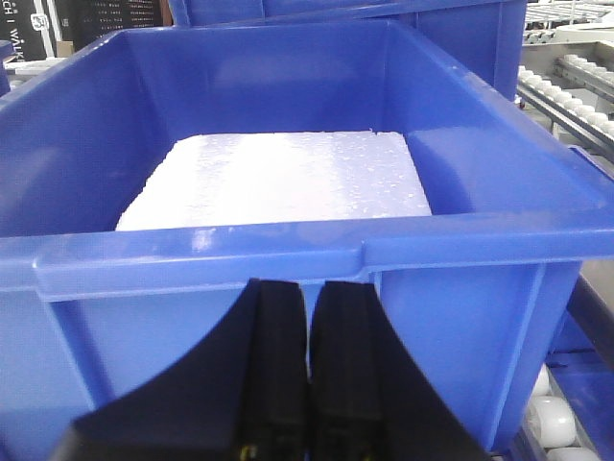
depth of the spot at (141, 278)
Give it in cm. 17.4 cm, roughly.
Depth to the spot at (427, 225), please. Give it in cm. I'd say 18.6 cm.
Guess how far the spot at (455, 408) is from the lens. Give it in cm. 25.3 cm.
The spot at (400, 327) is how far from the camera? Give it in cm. 22.0 cm from the camera.
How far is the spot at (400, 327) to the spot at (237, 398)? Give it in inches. Best guess: 6.3 in.
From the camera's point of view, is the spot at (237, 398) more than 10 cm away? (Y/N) N
